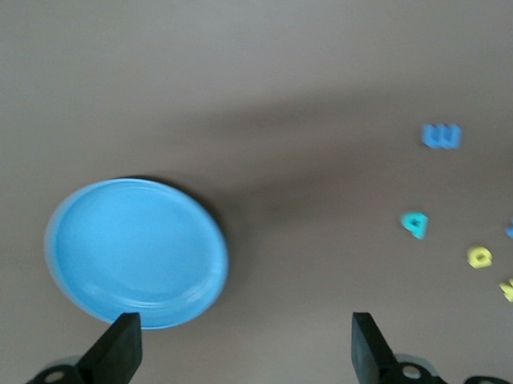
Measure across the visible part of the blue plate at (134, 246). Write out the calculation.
Physical span: about 20.1 cm
Edges: (46, 235), (226, 269)
Span in the image = sqrt((226 - 46)^2 + (269 - 235)^2) = 183 px
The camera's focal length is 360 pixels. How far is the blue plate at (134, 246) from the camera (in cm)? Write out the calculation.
Distance from the camera = focal length * physical span / span in the image = 360 * 20.1 / 183 = 39.5 cm
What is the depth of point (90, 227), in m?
0.409
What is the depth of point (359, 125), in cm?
38.9
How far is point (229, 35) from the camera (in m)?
0.353
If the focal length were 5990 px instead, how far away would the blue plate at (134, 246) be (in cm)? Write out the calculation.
Distance from the camera = focal length * physical span / span in the image = 5990 * 20.1 / 183 = 657.9 cm
